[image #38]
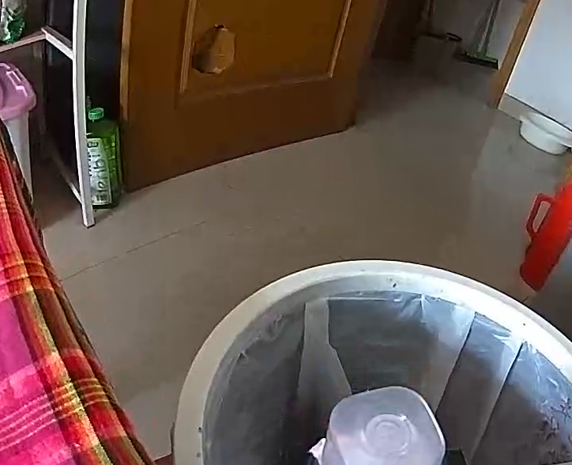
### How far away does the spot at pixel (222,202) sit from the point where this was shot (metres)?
1.18

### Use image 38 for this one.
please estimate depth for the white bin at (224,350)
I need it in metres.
0.22

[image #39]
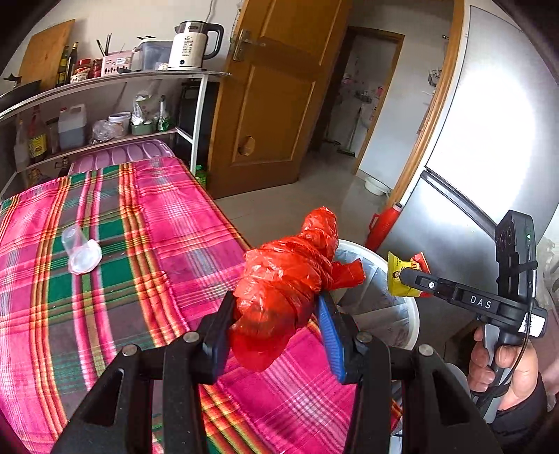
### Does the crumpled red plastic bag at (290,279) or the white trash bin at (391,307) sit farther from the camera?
white trash bin

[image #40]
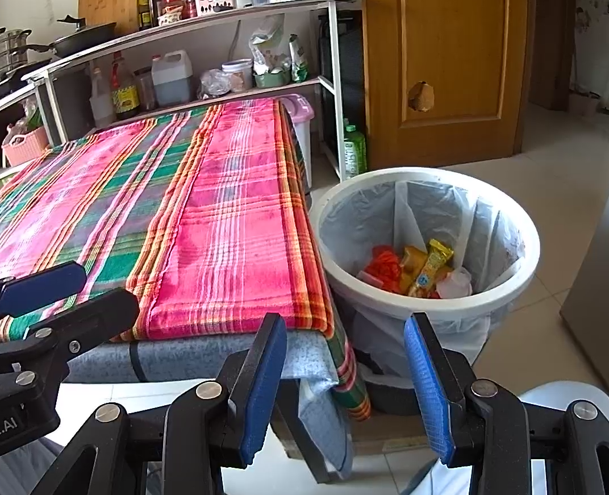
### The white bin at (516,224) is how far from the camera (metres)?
0.33

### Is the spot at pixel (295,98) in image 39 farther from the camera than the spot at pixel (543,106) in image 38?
no

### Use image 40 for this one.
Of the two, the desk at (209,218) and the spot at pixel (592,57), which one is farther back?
spot at pixel (592,57)

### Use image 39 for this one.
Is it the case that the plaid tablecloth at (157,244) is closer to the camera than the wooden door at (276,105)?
yes

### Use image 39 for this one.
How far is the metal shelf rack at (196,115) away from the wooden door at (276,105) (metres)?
0.53

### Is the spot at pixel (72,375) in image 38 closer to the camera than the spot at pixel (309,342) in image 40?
yes

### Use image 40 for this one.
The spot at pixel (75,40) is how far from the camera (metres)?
0.88

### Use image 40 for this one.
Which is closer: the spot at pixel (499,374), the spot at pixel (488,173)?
spot at pixel (499,374)

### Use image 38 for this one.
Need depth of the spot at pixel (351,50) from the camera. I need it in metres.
1.41

